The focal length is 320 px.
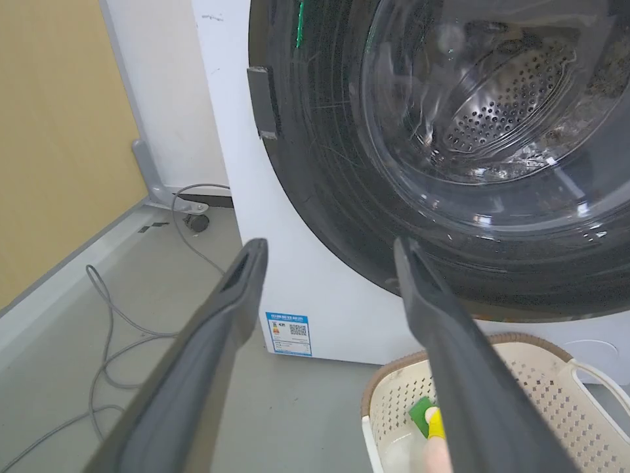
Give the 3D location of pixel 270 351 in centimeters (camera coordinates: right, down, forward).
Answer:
(-8.1, 21.0, 59.7)

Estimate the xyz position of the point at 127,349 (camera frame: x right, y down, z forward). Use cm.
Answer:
(-37.7, 22.9, 67.0)

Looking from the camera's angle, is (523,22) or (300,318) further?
(300,318)

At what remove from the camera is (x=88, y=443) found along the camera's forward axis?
525 millimetres

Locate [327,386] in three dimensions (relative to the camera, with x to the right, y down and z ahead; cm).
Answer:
(2.1, 26.3, 56.6)

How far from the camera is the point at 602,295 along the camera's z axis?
320mm

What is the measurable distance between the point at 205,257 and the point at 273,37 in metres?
0.71

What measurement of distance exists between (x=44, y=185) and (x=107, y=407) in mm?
497

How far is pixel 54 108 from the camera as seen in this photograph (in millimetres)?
719

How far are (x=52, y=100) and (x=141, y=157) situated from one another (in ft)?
0.90

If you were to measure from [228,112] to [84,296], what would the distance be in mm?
723

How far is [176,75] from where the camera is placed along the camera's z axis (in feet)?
2.86

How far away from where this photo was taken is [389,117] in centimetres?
33.5

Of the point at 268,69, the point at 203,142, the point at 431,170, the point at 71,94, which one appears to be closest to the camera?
the point at 268,69

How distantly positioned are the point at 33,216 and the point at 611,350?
1.10 metres

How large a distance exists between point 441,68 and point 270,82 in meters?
0.18

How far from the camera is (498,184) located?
367mm

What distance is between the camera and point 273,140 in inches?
12.23

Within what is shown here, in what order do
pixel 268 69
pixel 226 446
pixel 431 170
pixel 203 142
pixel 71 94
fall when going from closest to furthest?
1. pixel 268 69
2. pixel 431 170
3. pixel 226 446
4. pixel 71 94
5. pixel 203 142

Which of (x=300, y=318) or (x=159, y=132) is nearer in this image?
(x=300, y=318)

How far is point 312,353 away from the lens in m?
0.57

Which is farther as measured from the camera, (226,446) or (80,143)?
(80,143)

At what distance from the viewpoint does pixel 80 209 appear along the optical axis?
32.14 inches
